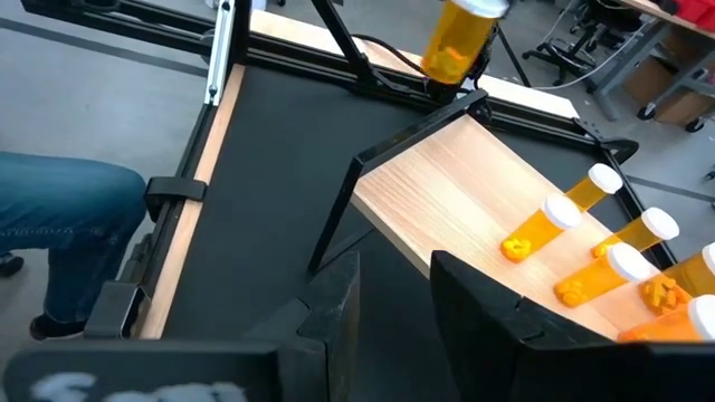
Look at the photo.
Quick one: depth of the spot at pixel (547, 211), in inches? 10.1in.
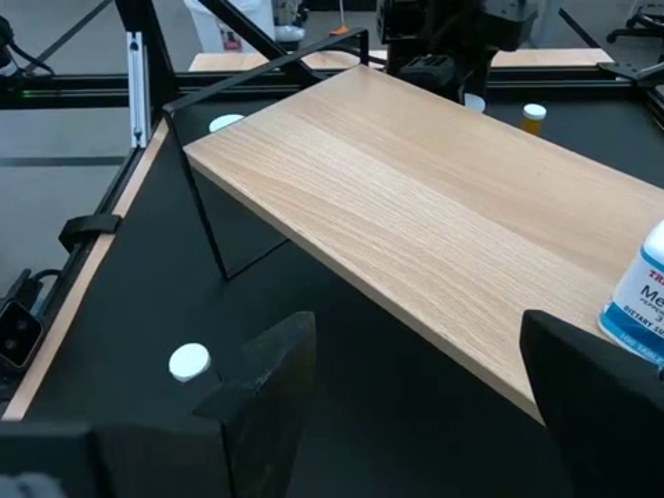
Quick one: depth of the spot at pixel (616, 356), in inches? 2.9in.
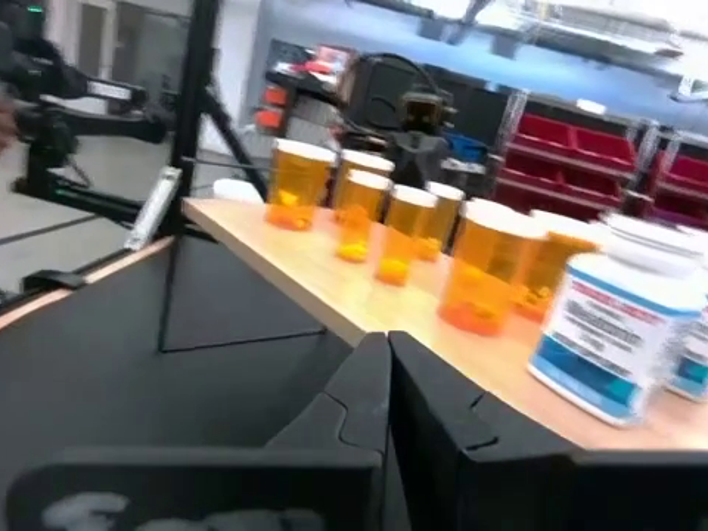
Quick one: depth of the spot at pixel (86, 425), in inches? 12.8in.
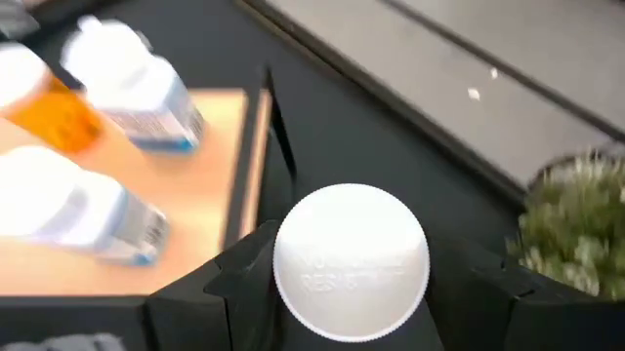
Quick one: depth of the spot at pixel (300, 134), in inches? 16.5in.
